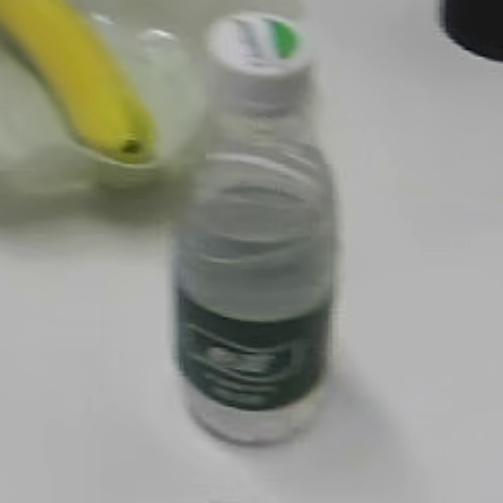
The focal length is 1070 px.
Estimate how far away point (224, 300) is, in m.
0.355
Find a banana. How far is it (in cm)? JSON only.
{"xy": [99, 103], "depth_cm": 47.6}
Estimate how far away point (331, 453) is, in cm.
42.1
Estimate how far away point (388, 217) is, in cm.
51.4
